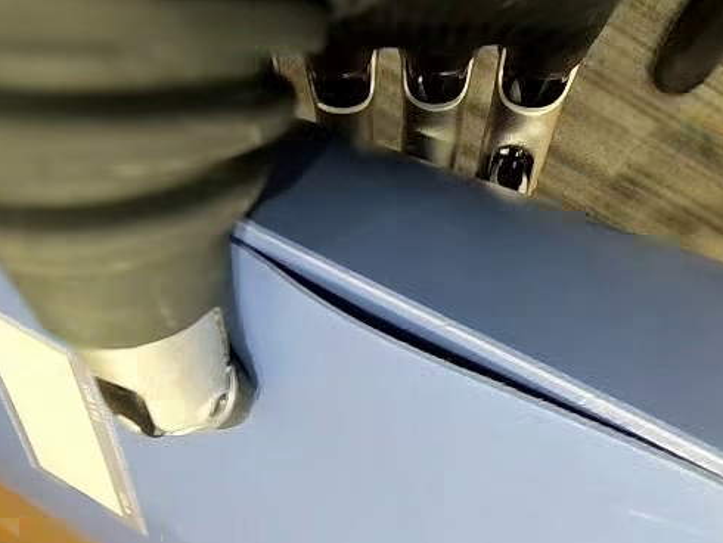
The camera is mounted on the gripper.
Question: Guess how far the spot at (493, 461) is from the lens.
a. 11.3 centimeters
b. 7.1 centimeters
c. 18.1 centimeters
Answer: b.

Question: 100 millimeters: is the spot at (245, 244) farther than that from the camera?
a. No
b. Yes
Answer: a.

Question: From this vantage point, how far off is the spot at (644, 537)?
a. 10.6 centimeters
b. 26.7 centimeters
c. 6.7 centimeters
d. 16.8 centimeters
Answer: c.

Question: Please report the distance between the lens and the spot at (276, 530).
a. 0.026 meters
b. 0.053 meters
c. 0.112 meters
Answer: c.

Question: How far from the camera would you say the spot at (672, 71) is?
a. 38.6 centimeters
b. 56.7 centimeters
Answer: b.

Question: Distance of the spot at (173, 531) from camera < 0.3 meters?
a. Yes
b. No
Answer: a.

